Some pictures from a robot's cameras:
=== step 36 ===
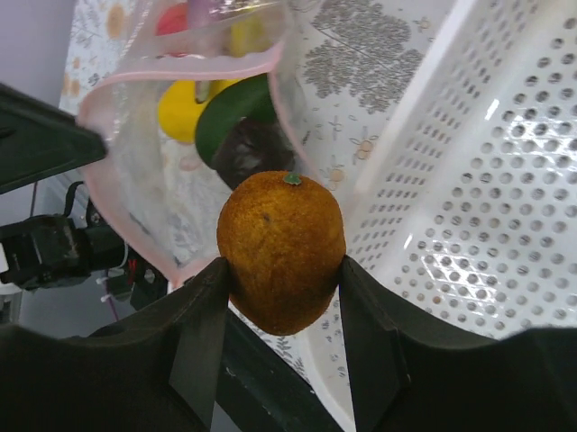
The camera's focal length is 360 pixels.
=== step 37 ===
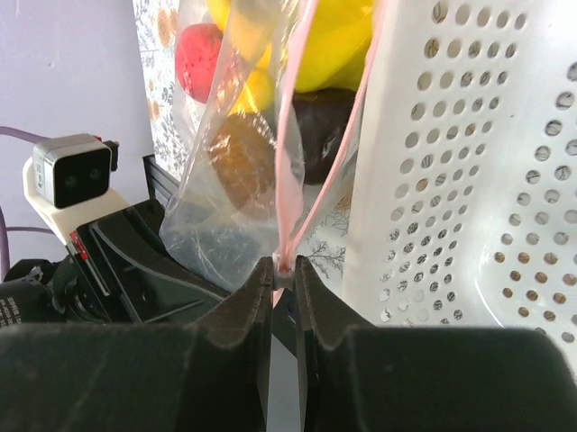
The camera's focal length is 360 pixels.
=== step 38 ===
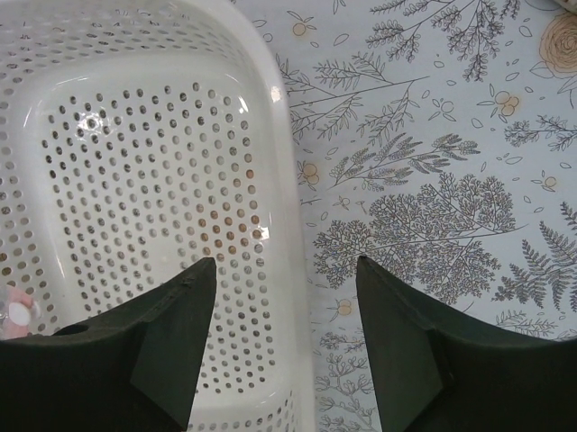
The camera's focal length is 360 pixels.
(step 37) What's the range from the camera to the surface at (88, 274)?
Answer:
Somewhere near 21.5 cm.
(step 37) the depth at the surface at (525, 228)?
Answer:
Close to 17.9 cm.
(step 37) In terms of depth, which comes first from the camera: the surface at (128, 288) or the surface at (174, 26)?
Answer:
That would be the surface at (128, 288).
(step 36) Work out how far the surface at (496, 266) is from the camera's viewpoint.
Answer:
Maybe 24.7 cm.
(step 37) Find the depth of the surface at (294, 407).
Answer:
I'd say 47.1 cm.
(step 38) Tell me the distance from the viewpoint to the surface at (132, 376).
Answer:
It's roughly 7.1 cm from the lens.
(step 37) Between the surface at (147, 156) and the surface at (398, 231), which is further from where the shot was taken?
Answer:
The surface at (147, 156).
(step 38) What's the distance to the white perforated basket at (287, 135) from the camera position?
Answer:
About 17.6 cm from the camera.
